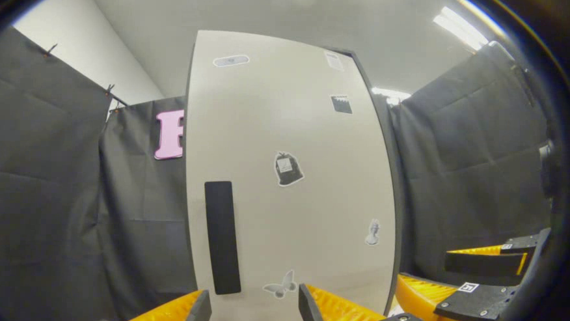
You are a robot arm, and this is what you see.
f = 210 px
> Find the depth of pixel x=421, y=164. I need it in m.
Around 1.113 m.
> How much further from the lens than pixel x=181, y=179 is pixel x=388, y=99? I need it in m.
0.565 m farther.
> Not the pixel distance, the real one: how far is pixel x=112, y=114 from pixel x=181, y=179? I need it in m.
The distance is about 0.739 m.
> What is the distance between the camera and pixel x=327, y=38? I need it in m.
The camera is 2.000 m from pixel x=327, y=38.
